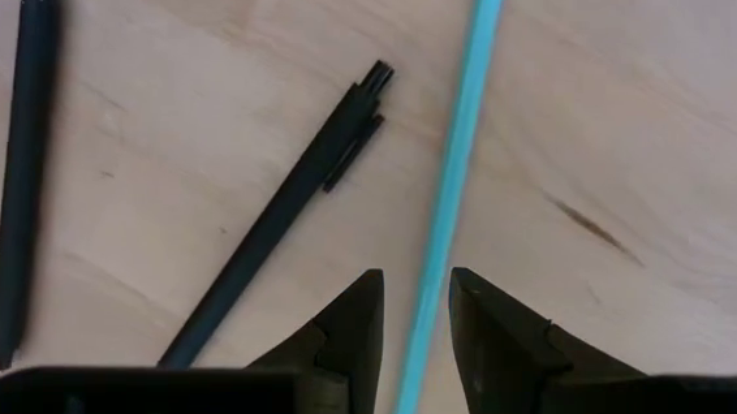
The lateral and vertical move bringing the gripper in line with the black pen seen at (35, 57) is 13 cm left and 6 cm up.
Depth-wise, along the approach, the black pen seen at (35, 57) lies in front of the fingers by 5 cm.
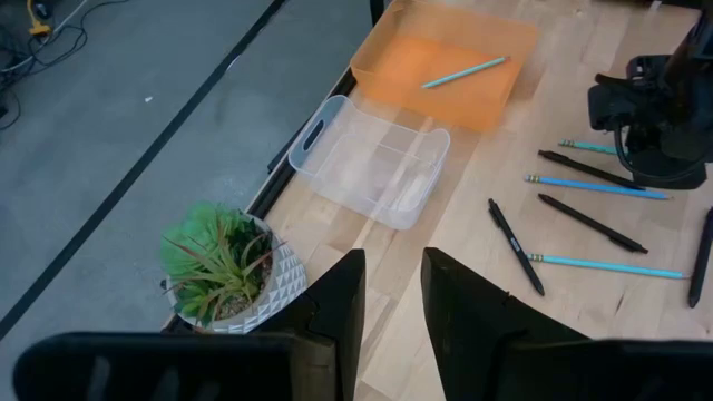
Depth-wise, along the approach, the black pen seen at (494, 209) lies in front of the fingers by 38 cm.
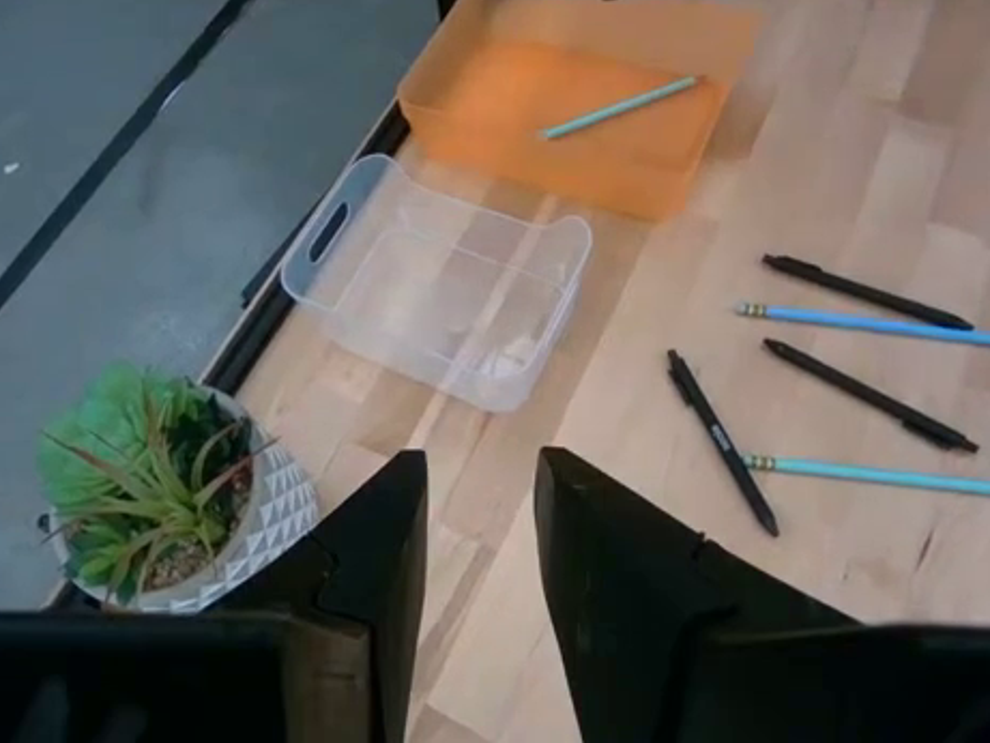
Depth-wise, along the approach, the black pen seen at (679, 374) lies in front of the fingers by 37 cm.
